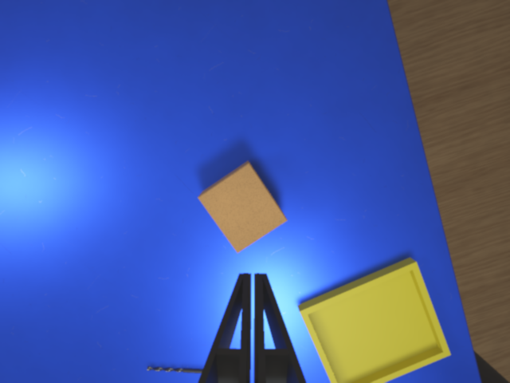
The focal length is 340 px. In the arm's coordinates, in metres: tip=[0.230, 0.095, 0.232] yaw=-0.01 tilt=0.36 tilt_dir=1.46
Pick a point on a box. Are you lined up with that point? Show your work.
Box: pixel (242, 207)
Going straight down, the gripper lands at: (245, 193)
Gap right in the image ≈ -0.003 m
Gap up in the image ≈ -0.012 m
Image right, in the arm's axes = (cos(yaw), sin(yaw)) = (cos(-0.01), sin(-0.01)) = (1.000, -0.010)
Image up, in the arm's axes = (-sin(yaw), cos(yaw)) = (0.010, 1.000)
Move = gap right * image right + gap up * image up = -0.003 * (1.000, -0.010) + (-0.012) * (0.010, 1.000) = (-0.003, -0.012) m
Goal = tip + move = (0.230, 0.095) + (-0.003, -0.012) = (0.227, 0.083) m
Distance to move = sqrt((-0.003)^2 + (-0.012)^2) = 0.012 m
Lined up (within 0.02 m)? 0.012 < 0.02, so yes
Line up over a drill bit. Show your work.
Drill bit: pixel (176, 369)
Going straight down, the gripper lands at: (245, 193)
Gap right in the image ≈ -0.072 m
Gap up in the image ≈ -0.194 m
Image right, in the arm's axes = (cos(yaw), sin(yaw)) = (cos(-0.01), sin(-0.01)) = (1.000, -0.010)
Image up, in the arm's axes = (-sin(yaw), cos(yaw)) = (0.010, 1.000)
Move = gap right * image right + gap up * image up = -0.072 * (1.000, -0.010) + (-0.194) * (0.010, 1.000) = (-0.074, -0.193) m
Goal = tip + move = (0.230, 0.095) + (-0.074, -0.193) = (0.156, -0.098) m
Distance to move = sqrt((-0.074)^2 + (-0.193)^2) = 0.207 m
Lined up already (within 0.02 m)? 0.207 >= 0.02, so no
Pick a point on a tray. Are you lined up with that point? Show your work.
Tray: pixel (375, 326)
Going straight down, the gripper lands at: (245, 193)
Gap right in the image ≈ 0.139 m
Gap up in the image ≈ -0.149 m
Image right, in the arm's axes = (cos(yaw), sin(yaw)) = (cos(-0.01), sin(-0.01)) = (1.000, -0.010)
Image up, in the arm's axes = (-sin(yaw), cos(yaw)) = (0.010, 1.000)
Move = gap right * image right + gap up * image up = 0.139 * (1.000, -0.010) + (-0.149) * (0.010, 1.000) = (0.138, -0.150) m
Goal = tip + move = (0.230, 0.095) + (0.138, -0.150) = (0.368, -0.055) m
Distance to move = sqrt(0.138^2 + (-0.150)^2) = 0.204 m
Lined up (within 0.02 m)? 0.204 >= 0.02, so no
